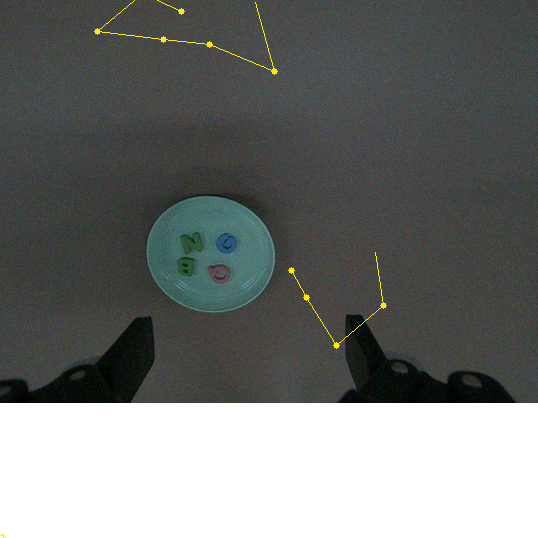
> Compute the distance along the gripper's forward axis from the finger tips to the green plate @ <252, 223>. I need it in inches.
About 13.5 inches.
